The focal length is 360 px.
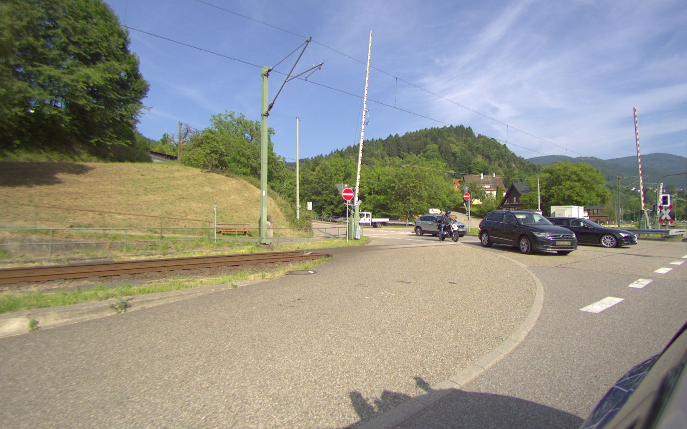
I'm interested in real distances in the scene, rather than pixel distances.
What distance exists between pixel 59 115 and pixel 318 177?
54.8 m

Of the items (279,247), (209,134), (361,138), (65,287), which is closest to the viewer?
(65,287)

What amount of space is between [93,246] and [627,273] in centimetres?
1687

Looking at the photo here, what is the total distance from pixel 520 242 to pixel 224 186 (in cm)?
2410

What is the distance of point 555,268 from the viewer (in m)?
9.72

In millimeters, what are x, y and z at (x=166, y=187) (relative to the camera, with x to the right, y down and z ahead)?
(-12203, -1591, 25090)

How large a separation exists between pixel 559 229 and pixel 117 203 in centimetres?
2085

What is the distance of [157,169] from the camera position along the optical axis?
29803 mm

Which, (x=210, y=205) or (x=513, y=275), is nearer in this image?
(x=513, y=275)

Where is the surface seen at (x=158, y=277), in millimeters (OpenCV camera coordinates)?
(-4185, 1488, 8228)

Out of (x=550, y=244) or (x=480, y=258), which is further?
(x=550, y=244)

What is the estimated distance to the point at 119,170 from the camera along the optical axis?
25.9 meters

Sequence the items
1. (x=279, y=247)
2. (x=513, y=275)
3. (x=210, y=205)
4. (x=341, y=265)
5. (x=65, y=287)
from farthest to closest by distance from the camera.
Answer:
(x=210, y=205) > (x=279, y=247) > (x=341, y=265) > (x=513, y=275) > (x=65, y=287)

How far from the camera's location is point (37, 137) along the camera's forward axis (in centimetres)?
2695

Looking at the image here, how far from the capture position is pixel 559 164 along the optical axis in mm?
67171

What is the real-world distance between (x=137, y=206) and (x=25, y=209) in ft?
16.3

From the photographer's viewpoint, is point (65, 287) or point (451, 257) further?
point (451, 257)

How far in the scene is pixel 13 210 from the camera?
48.2 feet

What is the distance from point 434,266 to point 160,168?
1104 inches

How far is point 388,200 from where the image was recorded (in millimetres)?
58794

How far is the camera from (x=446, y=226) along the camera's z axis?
66.3ft

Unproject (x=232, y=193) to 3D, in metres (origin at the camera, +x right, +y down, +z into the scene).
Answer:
(-8.81, -1.37, 29.28)

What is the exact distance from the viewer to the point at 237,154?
44.3m
